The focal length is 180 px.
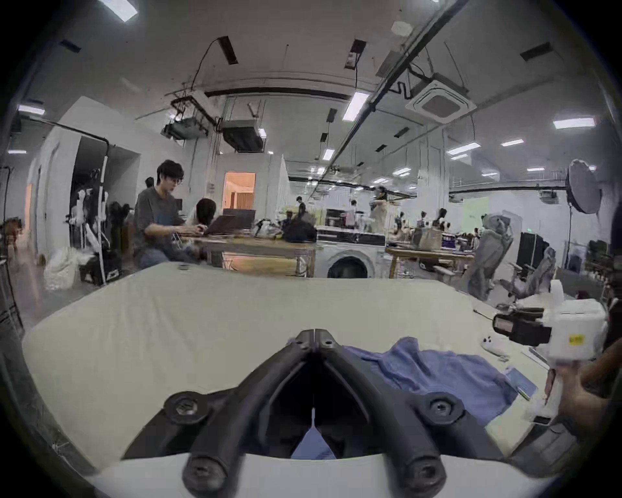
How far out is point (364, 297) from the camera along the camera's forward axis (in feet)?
2.81

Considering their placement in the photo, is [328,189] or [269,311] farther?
[328,189]

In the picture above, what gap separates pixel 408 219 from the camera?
22.087 feet

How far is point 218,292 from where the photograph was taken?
0.71 metres

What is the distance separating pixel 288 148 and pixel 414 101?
6.27 metres

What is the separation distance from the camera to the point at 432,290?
0.99m

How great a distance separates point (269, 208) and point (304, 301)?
18.702 feet

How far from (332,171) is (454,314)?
27.968 ft

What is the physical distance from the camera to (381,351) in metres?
0.45

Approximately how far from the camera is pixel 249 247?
1172 millimetres

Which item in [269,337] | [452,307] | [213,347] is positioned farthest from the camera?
[452,307]

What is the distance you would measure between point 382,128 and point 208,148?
6.76 metres

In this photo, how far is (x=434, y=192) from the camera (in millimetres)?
5490

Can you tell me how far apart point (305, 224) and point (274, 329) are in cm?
94.3

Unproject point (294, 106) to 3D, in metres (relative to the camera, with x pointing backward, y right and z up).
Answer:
(-5.463, -0.601, 5.264)

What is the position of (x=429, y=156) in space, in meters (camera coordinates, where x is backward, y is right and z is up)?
(-5.299, 4.328, 3.407)

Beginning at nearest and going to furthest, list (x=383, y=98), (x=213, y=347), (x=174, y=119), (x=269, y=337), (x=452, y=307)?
(x=213, y=347), (x=269, y=337), (x=452, y=307), (x=174, y=119), (x=383, y=98)

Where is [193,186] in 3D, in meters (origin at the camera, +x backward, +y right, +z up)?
(-4.889, -3.754, 2.005)

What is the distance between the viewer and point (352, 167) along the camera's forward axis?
8309 millimetres

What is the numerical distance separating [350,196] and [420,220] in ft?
13.05

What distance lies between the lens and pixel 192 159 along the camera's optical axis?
4696mm

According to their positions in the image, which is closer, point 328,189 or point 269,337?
point 269,337
